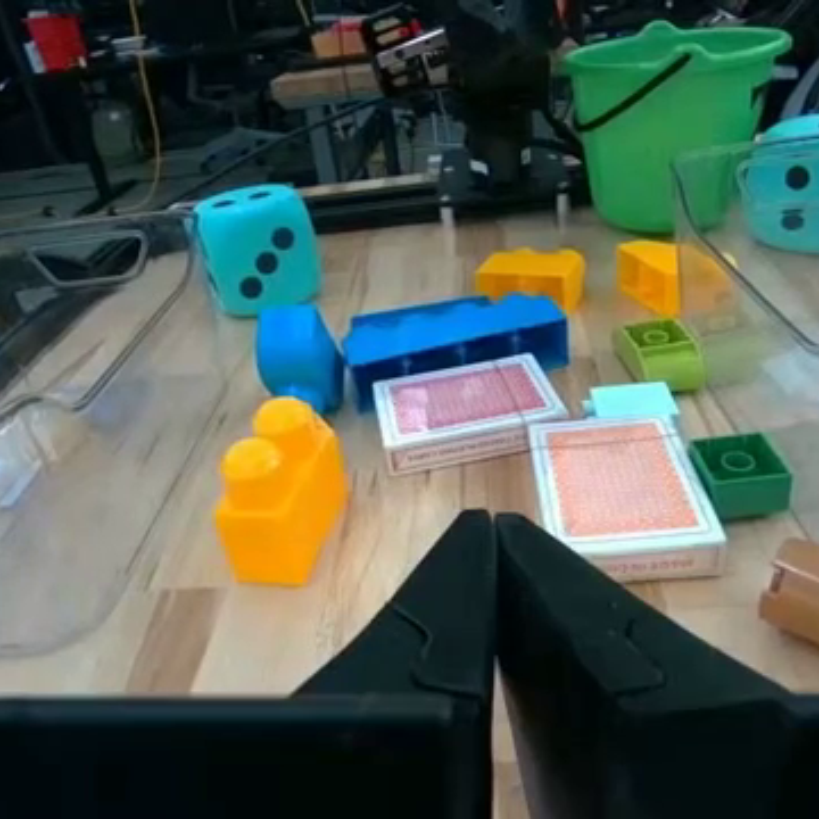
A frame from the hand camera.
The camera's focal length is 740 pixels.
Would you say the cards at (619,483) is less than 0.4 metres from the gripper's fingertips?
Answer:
Yes.
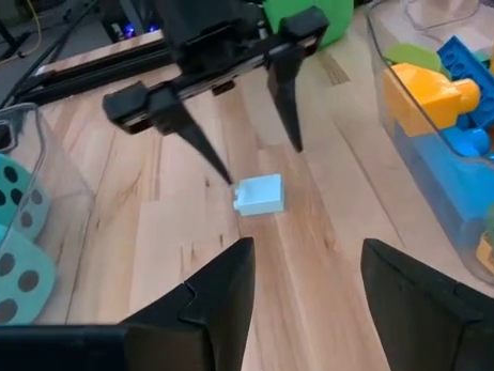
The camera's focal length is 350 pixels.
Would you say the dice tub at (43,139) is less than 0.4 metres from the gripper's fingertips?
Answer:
Yes.
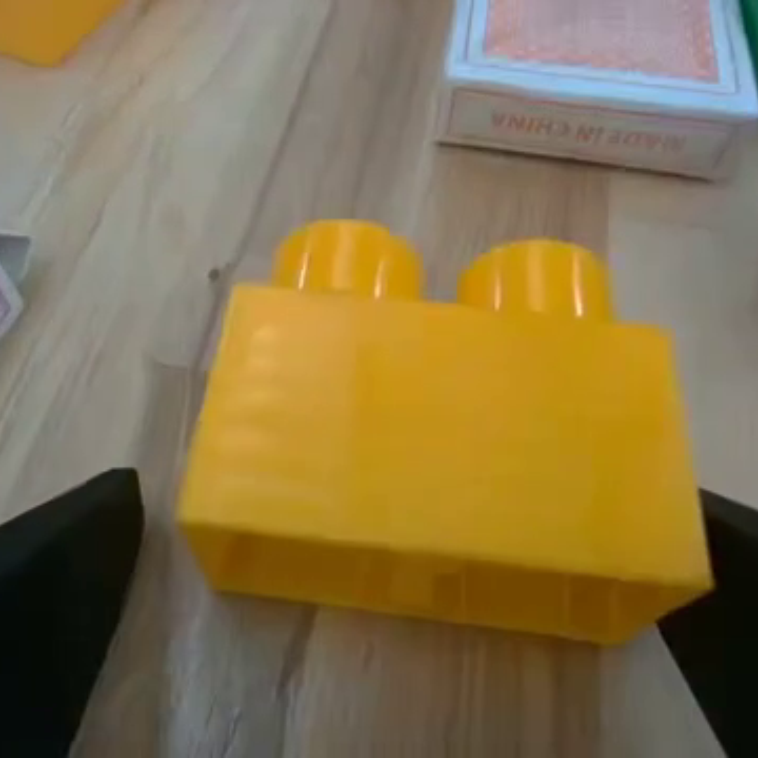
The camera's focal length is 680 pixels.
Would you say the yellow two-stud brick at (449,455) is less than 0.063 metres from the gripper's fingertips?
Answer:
Yes.
